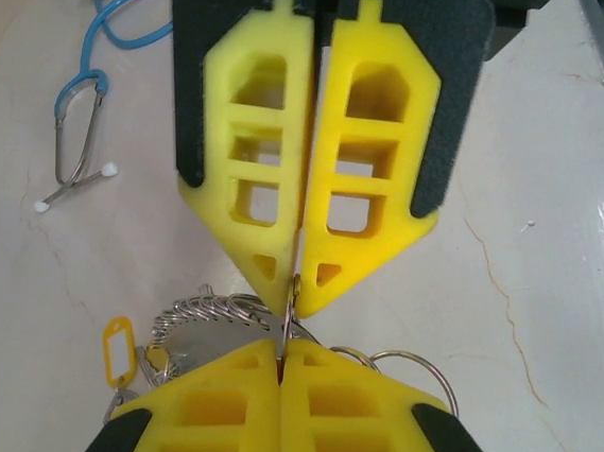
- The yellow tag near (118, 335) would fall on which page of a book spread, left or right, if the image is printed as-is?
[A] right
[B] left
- B
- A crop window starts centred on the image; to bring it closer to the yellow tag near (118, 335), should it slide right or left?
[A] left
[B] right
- A
